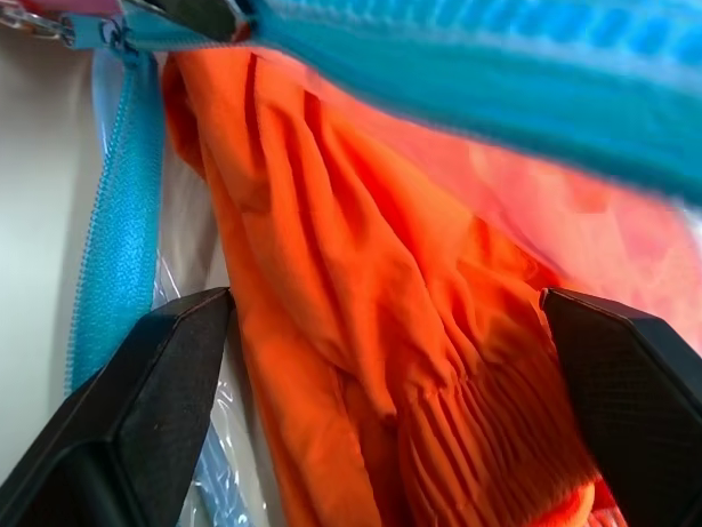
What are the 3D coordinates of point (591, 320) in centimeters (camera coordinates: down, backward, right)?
(1.0, -8.0, 4.3)

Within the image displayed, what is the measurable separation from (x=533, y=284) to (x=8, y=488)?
0.104m

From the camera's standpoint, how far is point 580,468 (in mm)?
83

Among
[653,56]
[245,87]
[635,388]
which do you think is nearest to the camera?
[653,56]

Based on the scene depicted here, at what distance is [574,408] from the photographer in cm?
8.4

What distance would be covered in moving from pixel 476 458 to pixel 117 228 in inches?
3.20

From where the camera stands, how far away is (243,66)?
9.5cm

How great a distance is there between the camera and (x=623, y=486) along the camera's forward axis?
0.237 ft

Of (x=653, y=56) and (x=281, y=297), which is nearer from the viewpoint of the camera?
(x=653, y=56)

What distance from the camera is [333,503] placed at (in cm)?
8.2

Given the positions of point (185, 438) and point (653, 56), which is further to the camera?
point (185, 438)

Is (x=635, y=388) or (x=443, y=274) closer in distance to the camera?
(x=635, y=388)

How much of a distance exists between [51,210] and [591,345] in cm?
12.0

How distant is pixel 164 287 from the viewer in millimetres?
103

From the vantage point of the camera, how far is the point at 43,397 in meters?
0.093

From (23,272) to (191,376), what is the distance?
53 millimetres

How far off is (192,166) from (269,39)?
0.053 m

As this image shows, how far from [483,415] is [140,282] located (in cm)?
7.1

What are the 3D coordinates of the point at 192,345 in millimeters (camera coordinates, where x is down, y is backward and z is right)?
(14, -78, -28)

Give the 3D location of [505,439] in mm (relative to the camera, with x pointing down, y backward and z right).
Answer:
(34, -86, 29)

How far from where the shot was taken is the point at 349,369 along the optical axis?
0.089 meters

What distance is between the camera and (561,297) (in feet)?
0.291

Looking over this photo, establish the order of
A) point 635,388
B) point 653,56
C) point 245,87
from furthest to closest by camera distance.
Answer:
1. point 245,87
2. point 635,388
3. point 653,56
